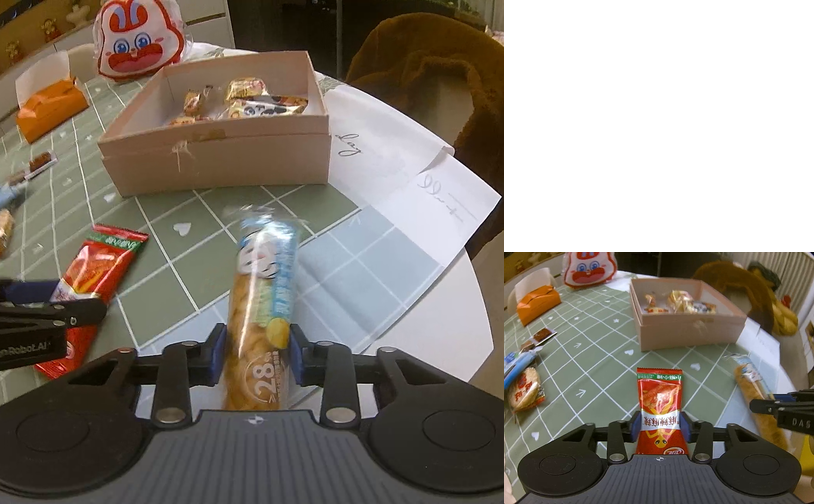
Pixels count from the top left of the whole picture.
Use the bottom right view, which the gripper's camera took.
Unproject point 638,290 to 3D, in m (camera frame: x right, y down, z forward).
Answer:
(-0.053, -0.226, 0.314)

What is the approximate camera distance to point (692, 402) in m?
0.194

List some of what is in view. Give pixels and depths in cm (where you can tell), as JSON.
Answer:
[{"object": "red foil snack packet", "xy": [660, 407], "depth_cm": 15.7}, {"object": "rice cracker pack", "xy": [524, 391]}]

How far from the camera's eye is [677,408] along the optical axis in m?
0.158

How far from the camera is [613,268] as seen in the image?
1.334 feet

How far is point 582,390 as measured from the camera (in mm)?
189

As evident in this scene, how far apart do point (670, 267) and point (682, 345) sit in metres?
2.264

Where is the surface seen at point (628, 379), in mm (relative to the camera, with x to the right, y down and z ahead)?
(-44, -2, 207)

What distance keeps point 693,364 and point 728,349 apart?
9.4cm

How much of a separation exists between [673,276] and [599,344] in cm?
226.3

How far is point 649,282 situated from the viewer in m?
0.302

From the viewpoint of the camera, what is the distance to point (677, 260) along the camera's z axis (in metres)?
1.581

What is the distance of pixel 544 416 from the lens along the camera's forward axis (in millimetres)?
158

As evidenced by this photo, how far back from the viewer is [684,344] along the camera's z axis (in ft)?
0.808

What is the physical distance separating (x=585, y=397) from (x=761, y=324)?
0.724m

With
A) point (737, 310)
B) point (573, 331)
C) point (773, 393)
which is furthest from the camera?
point (573, 331)

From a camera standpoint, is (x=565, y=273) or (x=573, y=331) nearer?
(x=573, y=331)

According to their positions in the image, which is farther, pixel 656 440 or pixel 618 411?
pixel 618 411
